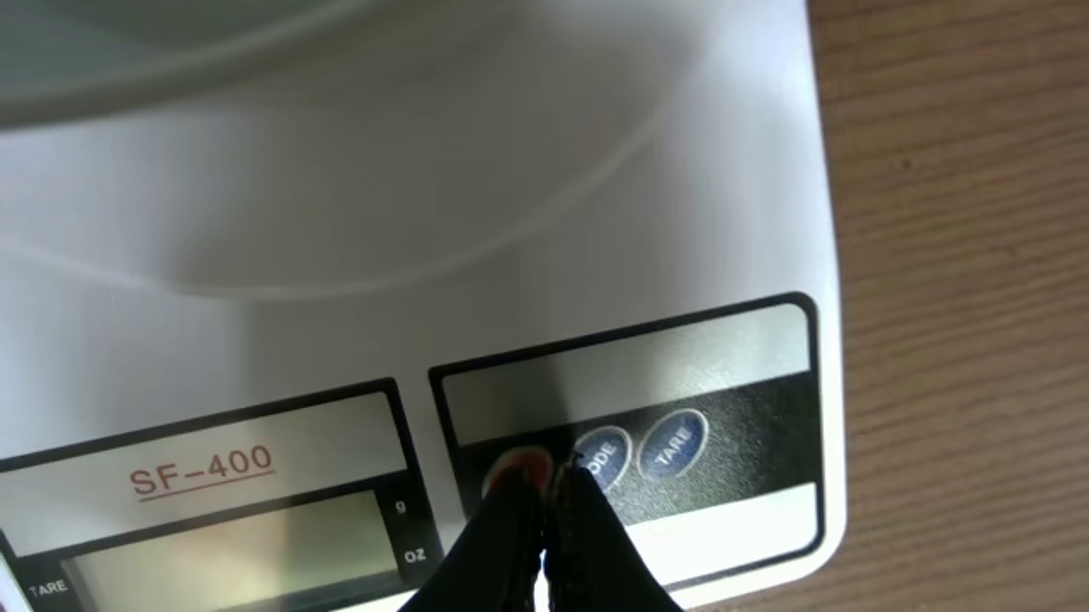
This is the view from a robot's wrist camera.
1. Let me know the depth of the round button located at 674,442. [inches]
4.0in.
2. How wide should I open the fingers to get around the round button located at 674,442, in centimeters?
1.5cm.
